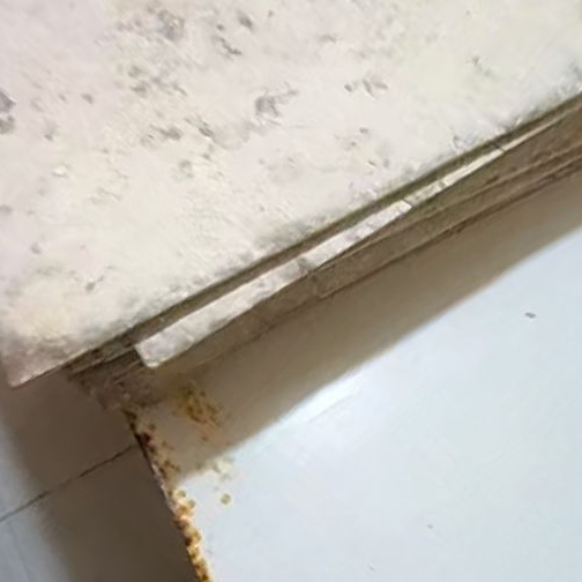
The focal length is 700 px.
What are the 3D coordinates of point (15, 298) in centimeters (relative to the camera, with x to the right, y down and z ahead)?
(-19.0, 0.4, 47.0)

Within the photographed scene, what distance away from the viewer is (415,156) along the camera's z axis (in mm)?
521

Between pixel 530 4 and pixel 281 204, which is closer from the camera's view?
pixel 281 204

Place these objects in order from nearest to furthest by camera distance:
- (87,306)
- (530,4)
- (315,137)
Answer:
(87,306), (315,137), (530,4)

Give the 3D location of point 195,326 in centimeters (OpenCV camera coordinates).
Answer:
(-6.8, 2.4, 48.8)

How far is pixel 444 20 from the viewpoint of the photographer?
570 mm

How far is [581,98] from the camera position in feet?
1.810

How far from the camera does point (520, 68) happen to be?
1.804ft

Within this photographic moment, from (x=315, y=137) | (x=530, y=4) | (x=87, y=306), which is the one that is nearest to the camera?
(x=87, y=306)

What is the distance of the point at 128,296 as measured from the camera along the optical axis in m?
0.473

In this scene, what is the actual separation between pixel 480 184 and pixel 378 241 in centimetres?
9.8

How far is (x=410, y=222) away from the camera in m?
0.588

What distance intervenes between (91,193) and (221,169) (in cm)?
9.7

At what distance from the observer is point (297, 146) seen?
0.521 m

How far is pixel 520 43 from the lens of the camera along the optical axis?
56.1cm

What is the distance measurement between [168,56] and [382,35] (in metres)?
0.174

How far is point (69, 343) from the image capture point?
459 mm

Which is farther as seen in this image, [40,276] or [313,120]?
[313,120]

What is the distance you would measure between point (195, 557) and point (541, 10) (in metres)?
0.527

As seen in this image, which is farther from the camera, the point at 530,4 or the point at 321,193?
the point at 530,4

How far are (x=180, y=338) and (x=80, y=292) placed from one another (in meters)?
0.076

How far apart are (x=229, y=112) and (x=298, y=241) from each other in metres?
0.120

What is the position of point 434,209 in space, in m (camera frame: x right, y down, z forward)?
(0.118, -0.069, 0.589)
